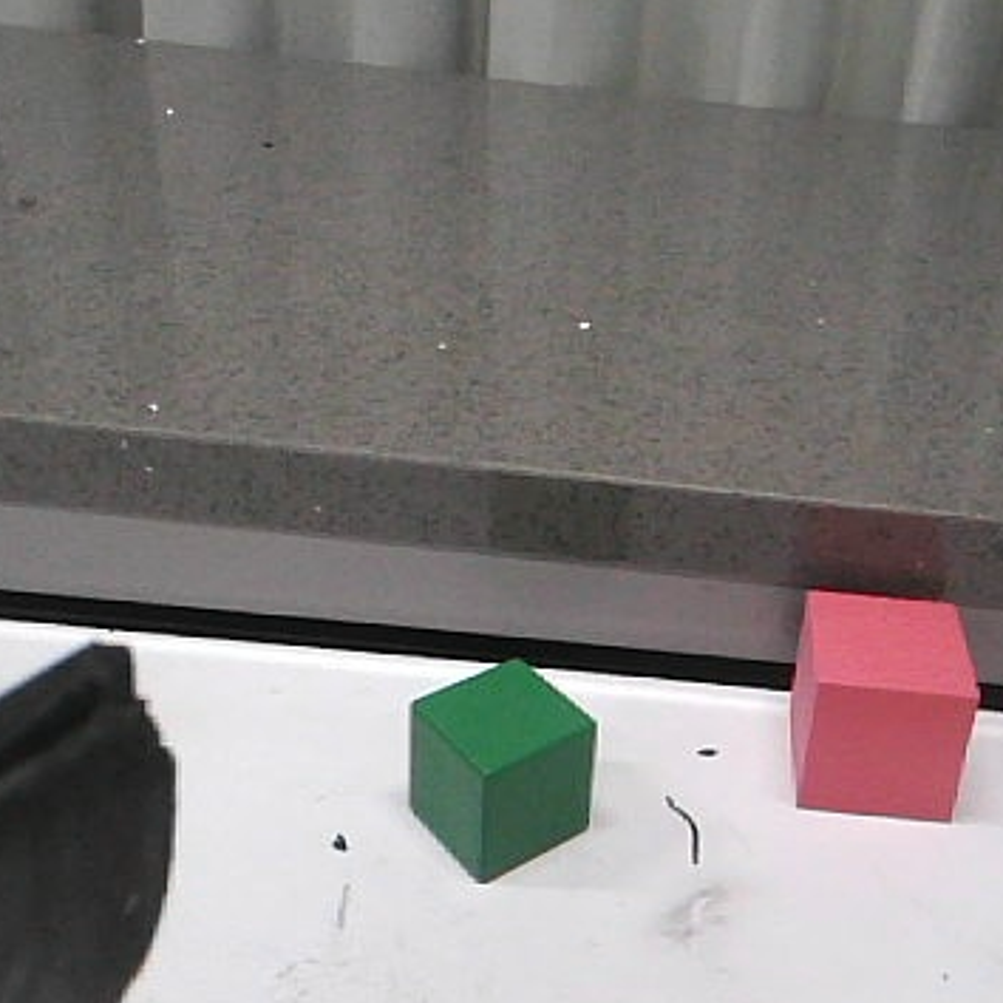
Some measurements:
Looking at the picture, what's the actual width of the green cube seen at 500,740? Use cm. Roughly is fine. 8 cm.
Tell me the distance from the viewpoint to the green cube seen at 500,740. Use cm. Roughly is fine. 47 cm.
